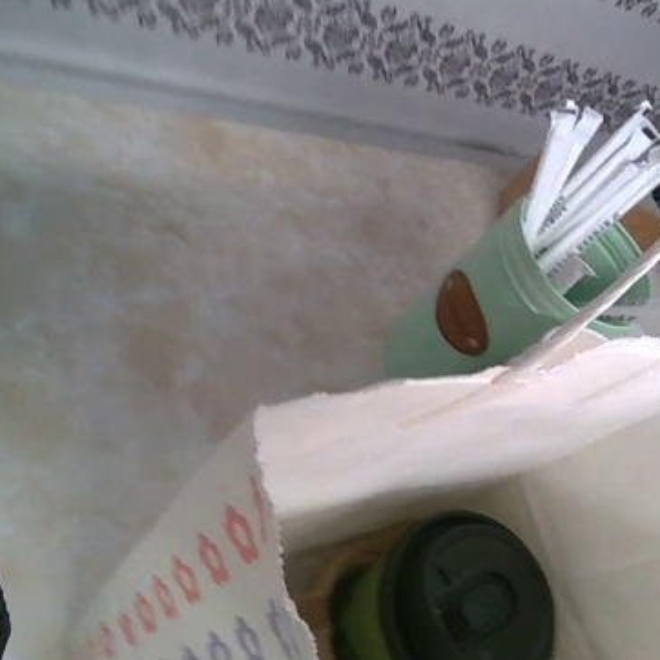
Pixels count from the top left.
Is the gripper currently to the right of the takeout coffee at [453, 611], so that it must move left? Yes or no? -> no
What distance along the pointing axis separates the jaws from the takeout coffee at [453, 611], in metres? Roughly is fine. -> 0.15
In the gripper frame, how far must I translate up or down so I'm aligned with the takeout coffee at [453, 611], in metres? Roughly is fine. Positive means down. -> 0.17
